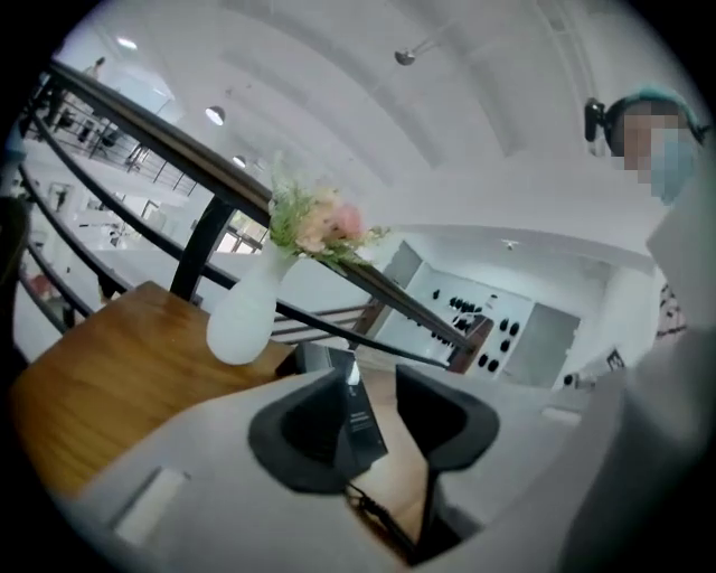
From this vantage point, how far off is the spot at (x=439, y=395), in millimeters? About 63 mm.
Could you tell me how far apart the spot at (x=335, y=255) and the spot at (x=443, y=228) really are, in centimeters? Around 272.1 cm.
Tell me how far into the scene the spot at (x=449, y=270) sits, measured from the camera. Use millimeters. I'd estimate 4276 mm.
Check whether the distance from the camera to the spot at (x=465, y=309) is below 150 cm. No
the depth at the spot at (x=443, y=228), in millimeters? It's 2478 mm away.
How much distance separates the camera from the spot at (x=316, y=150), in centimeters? Depth: 397.7 cm.
